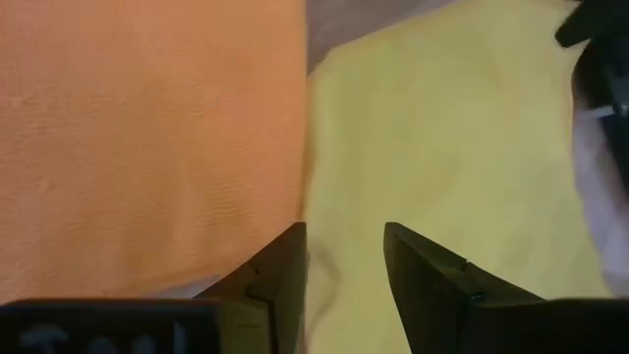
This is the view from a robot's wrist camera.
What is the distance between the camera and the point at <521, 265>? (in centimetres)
The range from the camera to the point at <521, 265> is 24.8 cm.
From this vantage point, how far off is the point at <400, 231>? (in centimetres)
The point at <400, 231> lies at roughly 9.5 cm from the camera.
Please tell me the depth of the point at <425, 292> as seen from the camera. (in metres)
The distance from the camera to the point at <425, 292> is 0.075 m.
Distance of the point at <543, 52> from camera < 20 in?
Yes.
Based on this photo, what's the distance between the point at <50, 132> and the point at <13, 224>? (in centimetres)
The distance of the point at <50, 132> from the point at <13, 224> is about 3.2 cm.
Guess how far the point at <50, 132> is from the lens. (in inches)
From where the picture was taken, the point at <50, 132> is about 4.2 in away.
